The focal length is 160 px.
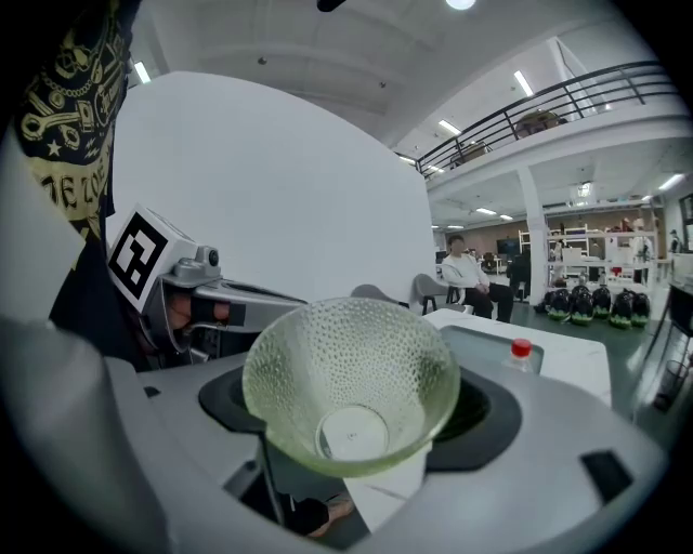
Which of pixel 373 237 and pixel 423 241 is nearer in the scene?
pixel 373 237

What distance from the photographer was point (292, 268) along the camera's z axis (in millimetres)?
1204

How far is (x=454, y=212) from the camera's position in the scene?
16.403ft

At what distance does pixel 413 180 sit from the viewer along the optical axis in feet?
5.73

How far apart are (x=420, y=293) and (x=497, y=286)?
97.4cm

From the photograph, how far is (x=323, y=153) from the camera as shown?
1.27 m

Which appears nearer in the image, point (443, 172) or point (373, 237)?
point (373, 237)

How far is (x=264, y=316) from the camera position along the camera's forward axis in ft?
0.41

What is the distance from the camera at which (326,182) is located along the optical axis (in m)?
1.29

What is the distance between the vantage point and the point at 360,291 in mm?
1455

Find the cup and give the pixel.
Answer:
(349, 395)

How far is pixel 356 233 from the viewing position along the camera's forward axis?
143.9cm

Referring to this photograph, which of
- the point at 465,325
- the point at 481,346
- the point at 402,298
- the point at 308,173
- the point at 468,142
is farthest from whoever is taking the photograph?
the point at 468,142

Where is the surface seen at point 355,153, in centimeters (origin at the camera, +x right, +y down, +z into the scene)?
(4.1, -119.8, 141.2)

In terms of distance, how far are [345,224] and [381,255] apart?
46.3 cm

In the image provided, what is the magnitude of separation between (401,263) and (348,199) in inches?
32.89

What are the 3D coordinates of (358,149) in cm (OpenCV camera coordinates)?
(7.5, -125.7, 143.0)

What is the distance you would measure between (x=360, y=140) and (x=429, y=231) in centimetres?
131.0
